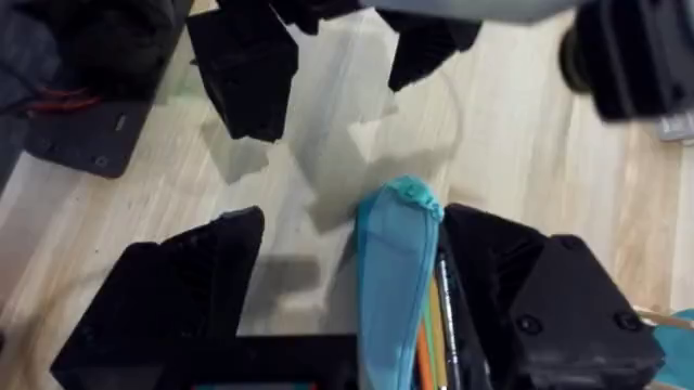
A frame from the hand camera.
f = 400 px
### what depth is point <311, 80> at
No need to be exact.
The depth is 38 centimeters.

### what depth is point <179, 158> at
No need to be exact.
The depth is 34 centimeters.

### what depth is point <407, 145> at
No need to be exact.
The depth is 40 centimeters.

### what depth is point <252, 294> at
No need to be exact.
The depth is 34 centimeters.

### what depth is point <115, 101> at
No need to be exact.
The depth is 32 centimeters.

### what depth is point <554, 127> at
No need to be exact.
The depth is 46 centimeters.

